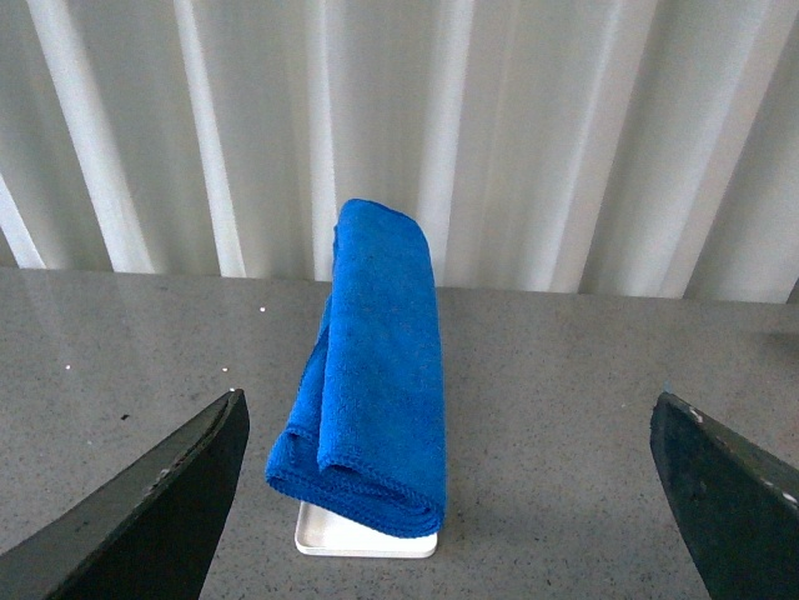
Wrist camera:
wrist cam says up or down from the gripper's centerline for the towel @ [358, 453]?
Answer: It's down.
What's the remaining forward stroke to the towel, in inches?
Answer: The towel is 4.6in ahead.
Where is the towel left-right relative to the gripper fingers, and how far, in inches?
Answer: Close to 1.2in left.
